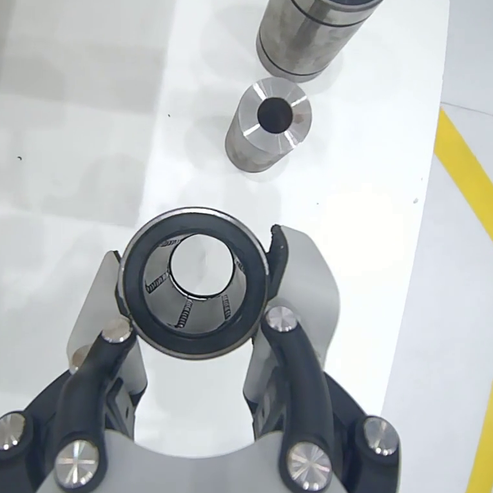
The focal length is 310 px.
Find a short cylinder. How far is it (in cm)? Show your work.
Pixel: (269, 127)
Edge pixels: (235, 113), (303, 140)
Size in pixels = √((303 − 235)² + (140 − 113)²) = 73 px
Actual size ≈ 3.6 cm
Depth = focal length × actual size ÷ size in pixels = 310 × 3.6 ÷ 73 = 15.3 cm
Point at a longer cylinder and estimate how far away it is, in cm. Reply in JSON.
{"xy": [324, 1], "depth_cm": 12.9}
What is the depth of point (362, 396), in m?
0.209
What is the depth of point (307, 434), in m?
0.062
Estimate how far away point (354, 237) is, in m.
0.205
